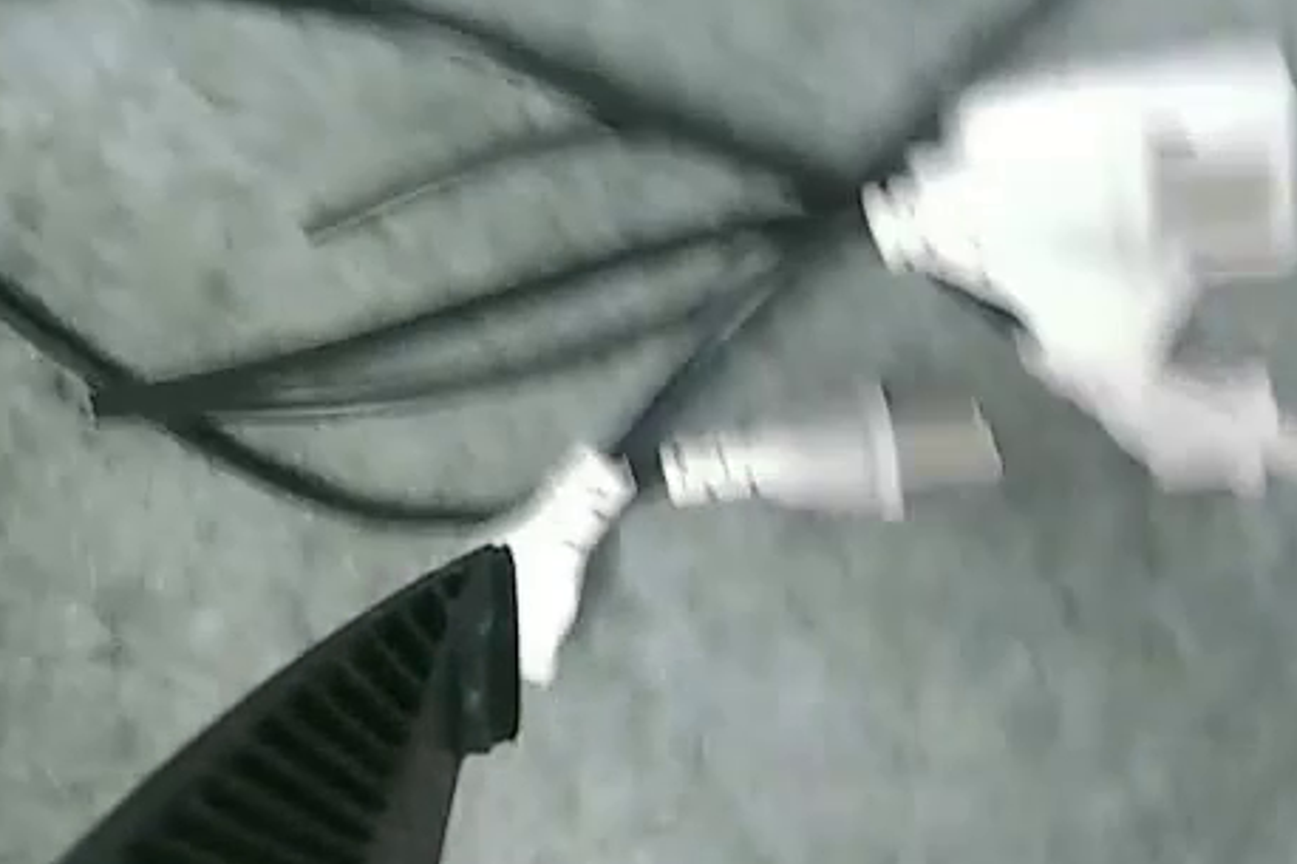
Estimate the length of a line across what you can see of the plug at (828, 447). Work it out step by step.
Physical span ≈ 5.5 cm
Edge pixels: (682, 438), (998, 459)
Span in the image = √((998 - 682)² + (459 - 438)²) = 317 px
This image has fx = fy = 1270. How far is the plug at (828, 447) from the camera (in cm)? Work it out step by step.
Distance = focal length · physical span / span in the image = 1270 · 5.5 / 317 = 22.0 cm
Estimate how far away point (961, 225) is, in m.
0.202
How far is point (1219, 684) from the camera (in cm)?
23.3
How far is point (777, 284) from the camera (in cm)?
21.0
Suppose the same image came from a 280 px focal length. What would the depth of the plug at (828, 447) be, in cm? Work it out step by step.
Distance = focal length · physical span / span in the image = 280 · 5.5 / 317 = 4.9 cm
